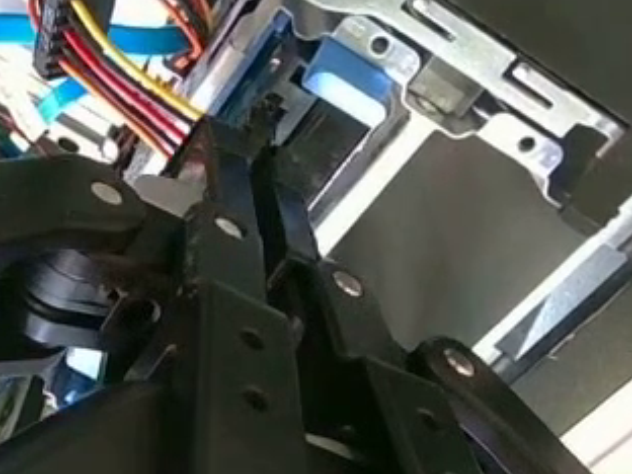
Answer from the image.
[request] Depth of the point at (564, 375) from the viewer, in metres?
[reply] Approx. 0.175 m.
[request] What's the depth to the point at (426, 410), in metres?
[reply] Approx. 0.103 m.
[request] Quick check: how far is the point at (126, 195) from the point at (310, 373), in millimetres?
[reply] Approx. 38 mm.
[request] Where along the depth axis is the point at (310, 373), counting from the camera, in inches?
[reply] Approx. 4.8 in.
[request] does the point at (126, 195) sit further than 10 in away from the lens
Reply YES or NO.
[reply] NO.
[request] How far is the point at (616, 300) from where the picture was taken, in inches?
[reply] Approx. 6.5 in.
